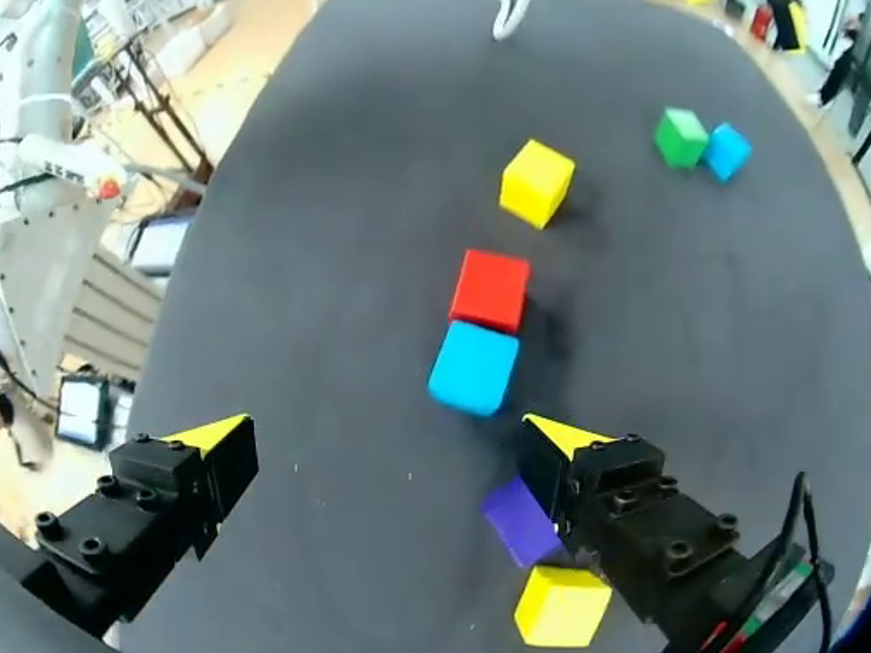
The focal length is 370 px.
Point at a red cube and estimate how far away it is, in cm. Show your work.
Position in the image: (491, 287)
Opposite edges: (457, 283), (524, 297)
Apparent size = √((524 − 457)² + (297 − 283)²) = 68 px
Physical size ≈ 3.0 cm
Distance from the camera = focal length × physical size / apparent size = 370 × 3.0 / 68 = 16.3 cm
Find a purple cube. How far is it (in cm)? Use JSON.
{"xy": [519, 519], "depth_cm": 11.2}
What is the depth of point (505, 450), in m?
0.152
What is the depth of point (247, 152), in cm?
26.3
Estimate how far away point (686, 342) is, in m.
0.155
